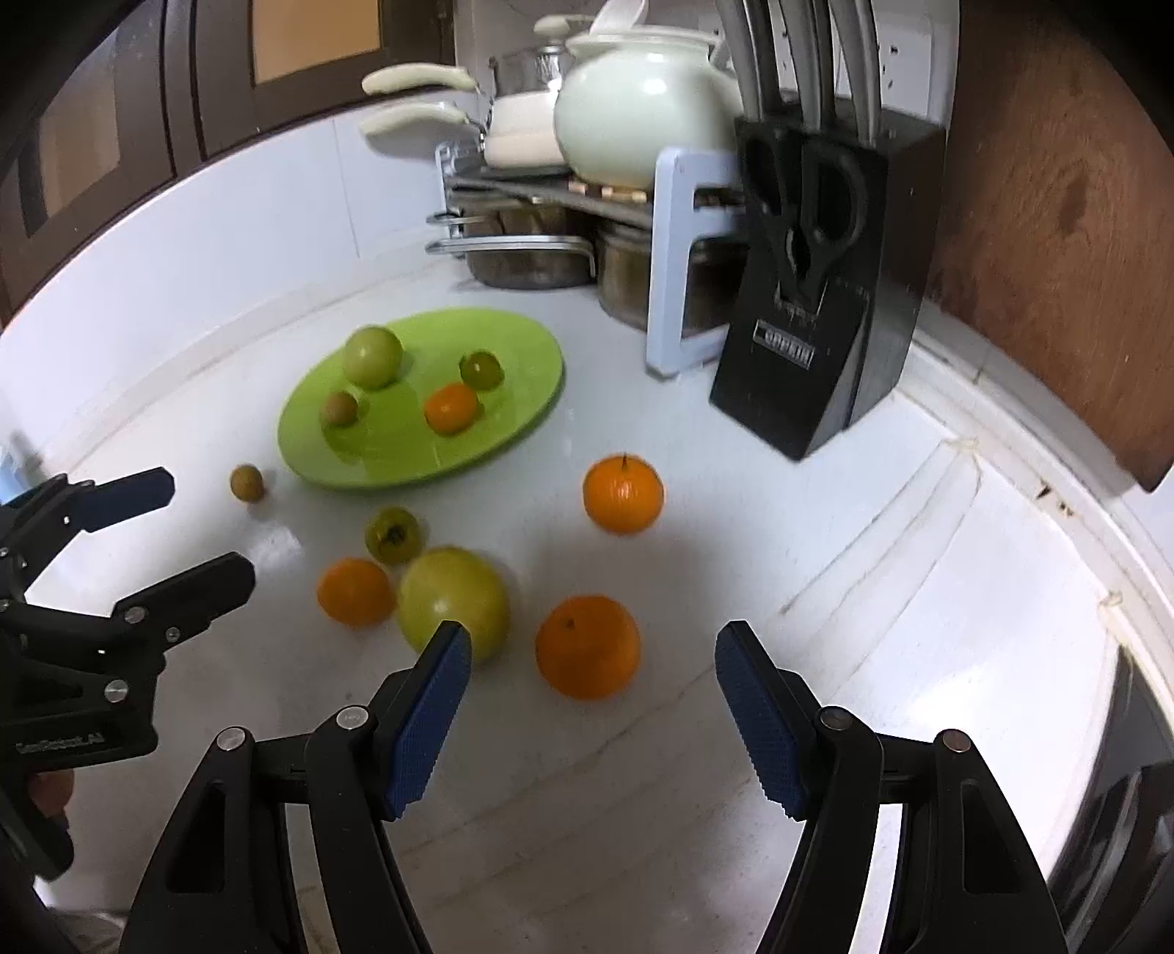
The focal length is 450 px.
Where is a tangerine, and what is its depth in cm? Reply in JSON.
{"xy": [621, 488], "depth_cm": 21.6}
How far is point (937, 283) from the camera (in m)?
0.24
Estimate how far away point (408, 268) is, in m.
0.51
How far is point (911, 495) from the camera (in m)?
0.25
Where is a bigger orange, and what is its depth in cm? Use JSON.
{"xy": [588, 643], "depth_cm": 16.1}
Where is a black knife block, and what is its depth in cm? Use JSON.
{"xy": [800, 372], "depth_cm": 23.7}
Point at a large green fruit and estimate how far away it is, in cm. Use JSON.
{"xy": [446, 581], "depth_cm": 16.6}
